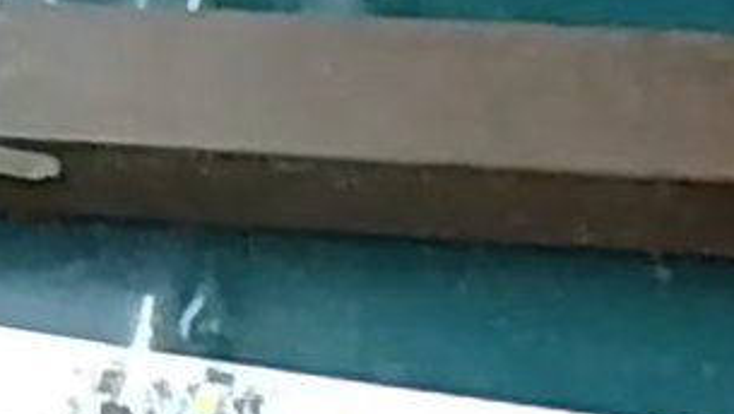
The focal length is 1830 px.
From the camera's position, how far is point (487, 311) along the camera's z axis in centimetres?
28.2

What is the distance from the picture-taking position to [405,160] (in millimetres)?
278

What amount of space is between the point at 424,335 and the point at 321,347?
0.02 meters

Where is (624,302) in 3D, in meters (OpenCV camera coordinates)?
(0.039, 0.014, 0.283)

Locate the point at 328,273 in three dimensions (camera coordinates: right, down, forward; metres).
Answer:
(-0.006, 0.010, 0.288)

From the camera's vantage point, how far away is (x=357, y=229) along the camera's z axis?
0.29 meters

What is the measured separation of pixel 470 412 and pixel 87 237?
74 mm

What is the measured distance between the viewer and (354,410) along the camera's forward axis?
0.26 m

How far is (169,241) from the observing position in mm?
291

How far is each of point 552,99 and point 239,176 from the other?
0.05 meters

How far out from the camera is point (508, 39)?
295mm

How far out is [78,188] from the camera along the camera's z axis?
0.29m

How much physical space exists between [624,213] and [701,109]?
20mm

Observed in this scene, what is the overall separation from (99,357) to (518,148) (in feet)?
0.23

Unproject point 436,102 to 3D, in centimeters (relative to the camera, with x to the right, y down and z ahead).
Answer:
(1.1, -1.6, 28.4)

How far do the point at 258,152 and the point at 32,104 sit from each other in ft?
0.12

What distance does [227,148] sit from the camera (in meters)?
0.28

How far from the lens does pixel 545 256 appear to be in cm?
28.8
